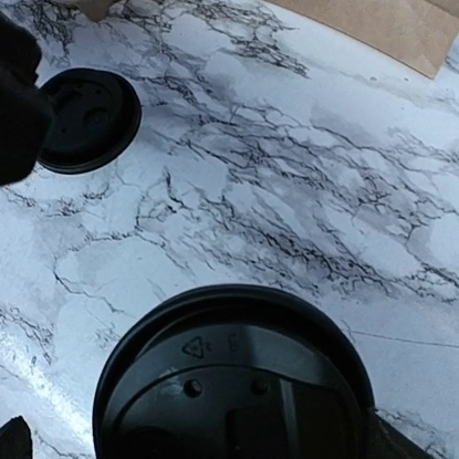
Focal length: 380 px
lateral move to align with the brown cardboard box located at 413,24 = 7.0 inches to the right.
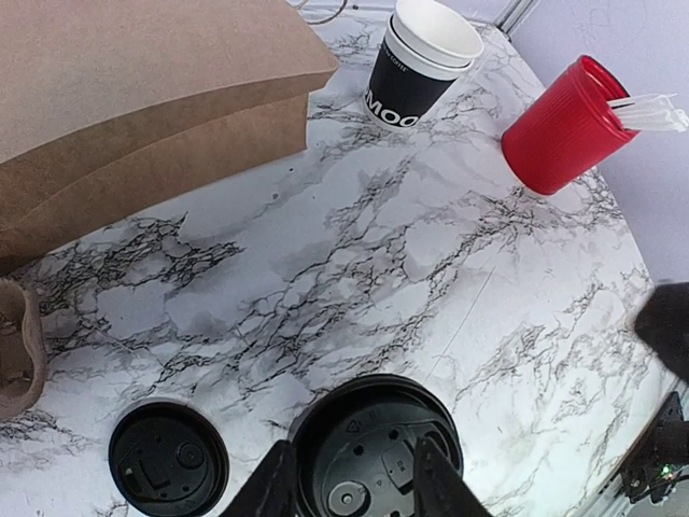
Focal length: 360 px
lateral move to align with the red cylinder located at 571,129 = 9.1 inches to the right.
